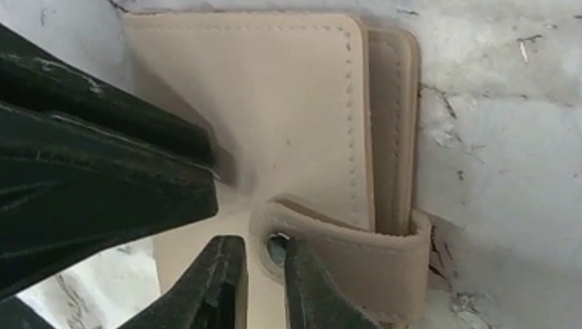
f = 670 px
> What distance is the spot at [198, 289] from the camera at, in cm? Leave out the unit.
10.8
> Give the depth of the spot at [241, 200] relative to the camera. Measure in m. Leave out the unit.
0.169
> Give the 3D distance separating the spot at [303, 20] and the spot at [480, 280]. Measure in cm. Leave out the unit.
7.0
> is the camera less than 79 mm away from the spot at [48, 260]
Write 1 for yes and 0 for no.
0
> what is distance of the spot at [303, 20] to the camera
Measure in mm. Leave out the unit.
143
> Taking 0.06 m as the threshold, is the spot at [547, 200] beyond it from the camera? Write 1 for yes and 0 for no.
1
